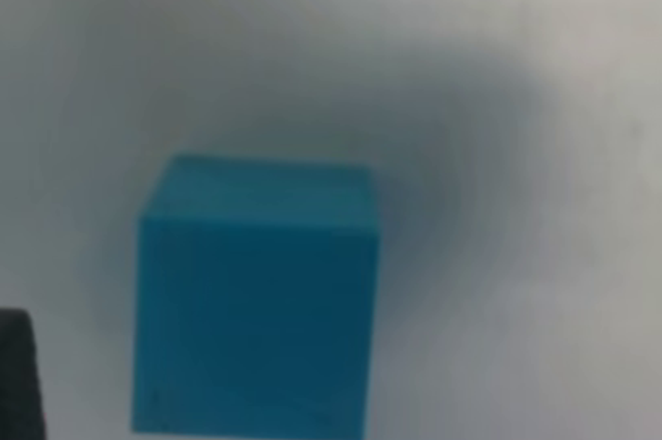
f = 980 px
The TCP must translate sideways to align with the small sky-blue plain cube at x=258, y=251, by 1.7 cm left.
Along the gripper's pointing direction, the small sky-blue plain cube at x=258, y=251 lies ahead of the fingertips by 4.0 cm.
